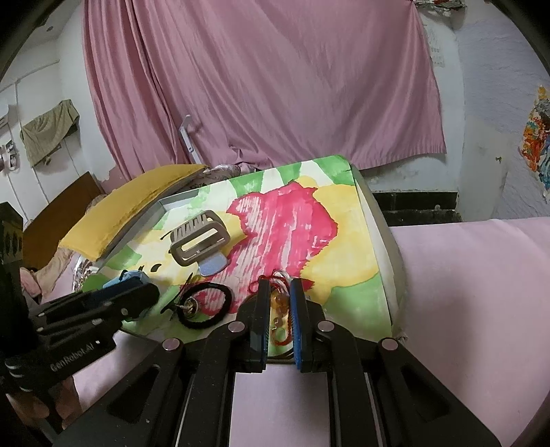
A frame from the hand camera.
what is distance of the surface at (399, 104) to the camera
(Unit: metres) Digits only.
0.823
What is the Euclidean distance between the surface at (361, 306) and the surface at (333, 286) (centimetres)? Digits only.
3.1
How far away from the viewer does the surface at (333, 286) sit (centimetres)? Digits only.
16.3
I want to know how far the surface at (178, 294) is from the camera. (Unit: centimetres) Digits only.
19.3
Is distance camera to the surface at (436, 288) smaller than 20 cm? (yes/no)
Yes
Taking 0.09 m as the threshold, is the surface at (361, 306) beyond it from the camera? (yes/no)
Yes
